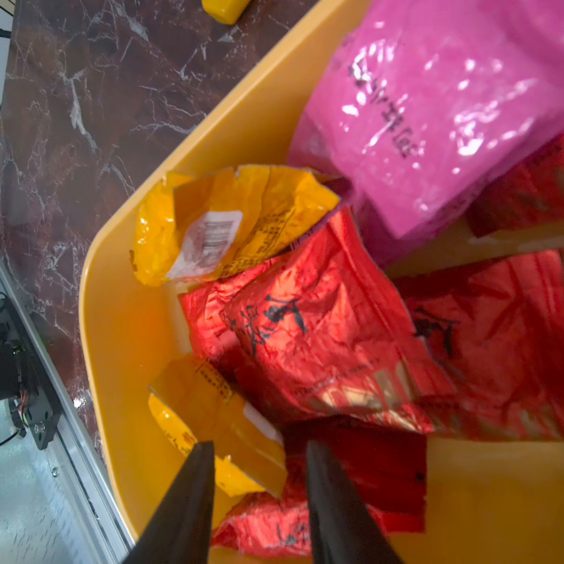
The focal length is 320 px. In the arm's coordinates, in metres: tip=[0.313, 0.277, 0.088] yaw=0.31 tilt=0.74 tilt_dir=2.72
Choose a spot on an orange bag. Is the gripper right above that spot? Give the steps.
Orange bag: pixel (220, 415)
Going straight down, the gripper lands at: (302, 423)
Error right in the picture: about -0.023 m
Error up in the picture: about 0.004 m
Picture right, in the arm's axes = (cos(yaw), sin(yaw)) = (cos(0.31), sin(0.31)) = (0.952, 0.305)
Picture up, in the arm's axes = (-sin(yaw), cos(yaw)) = (-0.305, 0.952)
Move = error right * picture right + error up * picture up = -0.023 * (0.952, 0.305) + 0.004 * (-0.305, 0.952) = (-0.023, -0.003) m
Goal = tip + move = (0.313, 0.277) + (-0.023, -0.003) = (0.290, 0.274) m
Distance to move = sqrt((-0.023)^2 + (-0.003)^2) = 0.023 m
Lined up (within 0.02 m)? 0.023 >= 0.02, so no
